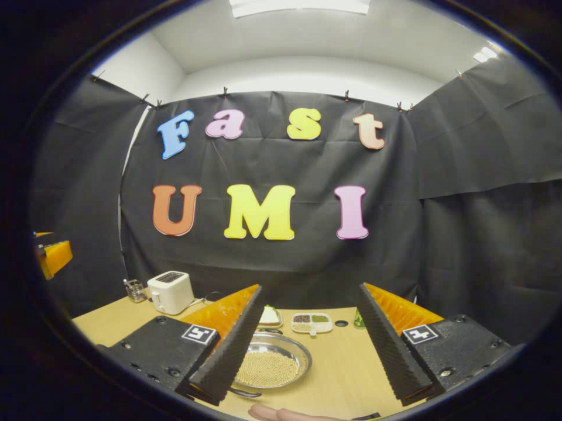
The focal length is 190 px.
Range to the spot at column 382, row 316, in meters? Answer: It's 0.082 m away.
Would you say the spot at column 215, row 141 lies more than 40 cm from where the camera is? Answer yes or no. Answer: Yes.
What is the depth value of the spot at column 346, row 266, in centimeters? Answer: 88.8 cm from the camera.
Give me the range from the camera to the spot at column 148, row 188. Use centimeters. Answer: Around 89.1 cm.
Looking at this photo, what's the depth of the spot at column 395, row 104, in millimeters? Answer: About 1064 mm.
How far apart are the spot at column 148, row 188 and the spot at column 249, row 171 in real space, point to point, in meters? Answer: My estimate is 0.621 m.
